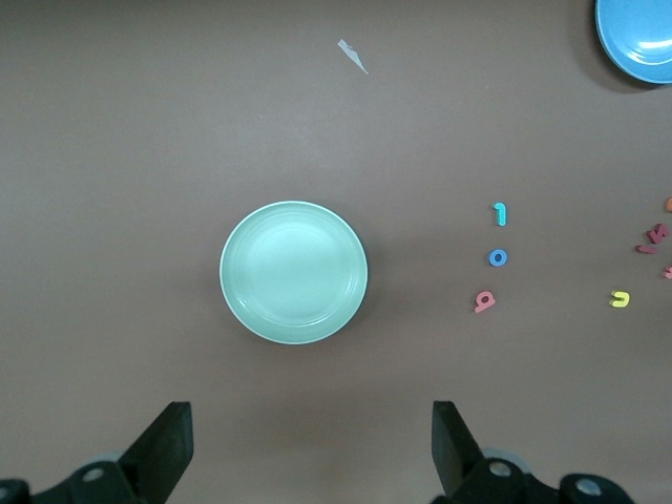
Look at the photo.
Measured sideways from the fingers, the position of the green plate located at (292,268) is 0.056 m to the left.
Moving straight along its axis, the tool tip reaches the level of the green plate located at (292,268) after 0.406 m.
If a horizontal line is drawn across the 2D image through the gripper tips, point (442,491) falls below it.
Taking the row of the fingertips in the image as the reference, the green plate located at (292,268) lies above it.
